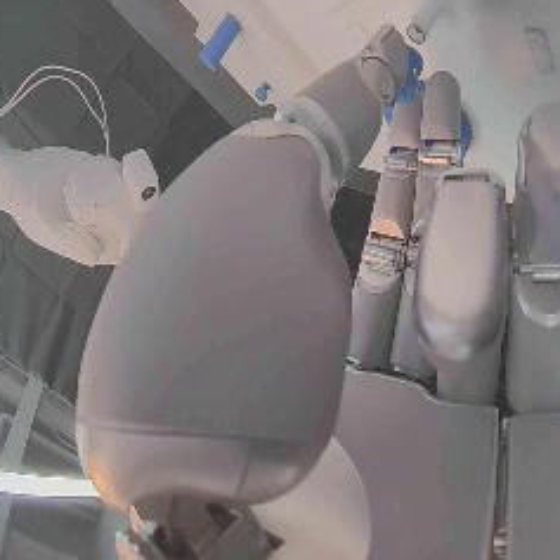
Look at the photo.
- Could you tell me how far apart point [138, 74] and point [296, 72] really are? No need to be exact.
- 114cm.
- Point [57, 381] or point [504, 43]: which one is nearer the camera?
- Point [504, 43].
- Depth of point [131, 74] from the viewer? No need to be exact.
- 107cm.
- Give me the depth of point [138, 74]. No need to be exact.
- 108cm.
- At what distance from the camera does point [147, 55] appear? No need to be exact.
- 107cm.
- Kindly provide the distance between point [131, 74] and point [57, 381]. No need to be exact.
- 113cm.
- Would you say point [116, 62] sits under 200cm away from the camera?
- Yep.
